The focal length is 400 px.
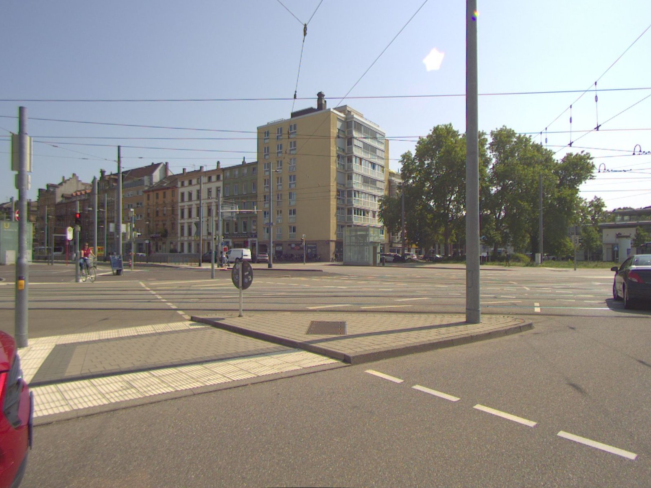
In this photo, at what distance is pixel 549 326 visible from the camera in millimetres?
7668

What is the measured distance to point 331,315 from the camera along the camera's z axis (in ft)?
25.7

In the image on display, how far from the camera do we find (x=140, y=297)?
1133 cm

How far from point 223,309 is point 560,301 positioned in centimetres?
902

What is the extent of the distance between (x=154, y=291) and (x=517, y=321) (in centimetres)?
1073

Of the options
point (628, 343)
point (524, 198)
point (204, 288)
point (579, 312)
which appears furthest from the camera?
point (524, 198)

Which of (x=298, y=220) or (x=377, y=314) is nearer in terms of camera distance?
(x=377, y=314)

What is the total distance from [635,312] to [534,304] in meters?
2.04

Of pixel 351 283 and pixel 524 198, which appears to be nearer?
pixel 351 283

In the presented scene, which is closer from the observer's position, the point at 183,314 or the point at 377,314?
the point at 377,314

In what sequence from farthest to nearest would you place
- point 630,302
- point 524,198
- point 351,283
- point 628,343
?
point 524,198
point 351,283
point 630,302
point 628,343

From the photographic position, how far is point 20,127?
5908 millimetres

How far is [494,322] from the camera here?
24.1 feet

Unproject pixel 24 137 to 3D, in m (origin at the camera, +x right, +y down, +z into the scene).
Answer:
(-4.74, -1.61, 6.12)

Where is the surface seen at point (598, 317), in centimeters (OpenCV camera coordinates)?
(579, 150, 876)

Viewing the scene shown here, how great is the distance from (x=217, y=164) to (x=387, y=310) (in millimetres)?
72084

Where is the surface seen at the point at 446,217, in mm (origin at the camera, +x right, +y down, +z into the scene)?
(17547, -3657, 58982)

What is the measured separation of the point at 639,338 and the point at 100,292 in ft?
44.7

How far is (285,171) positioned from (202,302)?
190 ft

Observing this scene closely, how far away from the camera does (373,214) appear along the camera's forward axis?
7119 cm

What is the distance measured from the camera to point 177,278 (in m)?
18.5

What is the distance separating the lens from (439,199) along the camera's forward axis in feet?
188

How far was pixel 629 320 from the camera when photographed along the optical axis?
8.39 meters
